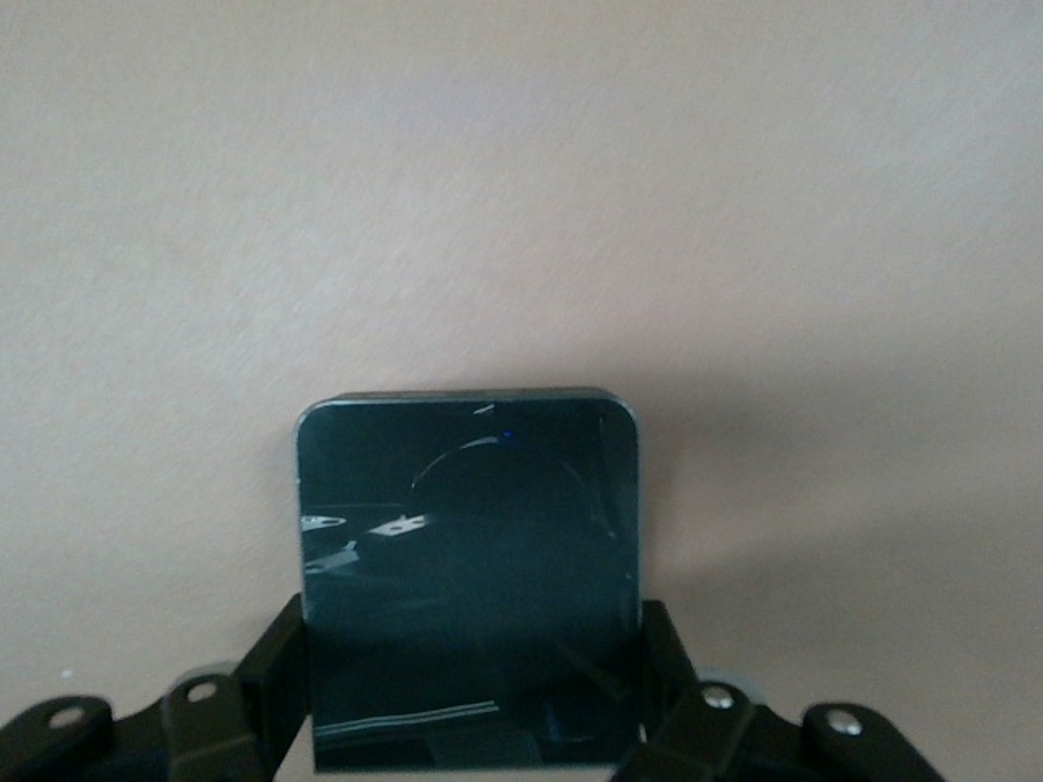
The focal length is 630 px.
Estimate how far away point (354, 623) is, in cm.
13.5
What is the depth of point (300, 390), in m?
0.156
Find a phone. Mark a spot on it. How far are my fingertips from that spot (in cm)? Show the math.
Where the fingertips would meet: pixel (484, 623), depth ≈ 16.4 cm
Phone: pixel (473, 530), depth ≈ 13.5 cm
Forward = object depth - fingertip depth = 13.5 - 16.4 = -2.9 cm
Right of the fingertips ≈ 0.0 cm
Down from the fingertips ≈ -3.1 cm
Distance = √(forward² + right² + down²) = √((-2.9)² + 0.0² + (-3.1)²) = 4.2 cm
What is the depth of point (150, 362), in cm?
15.6
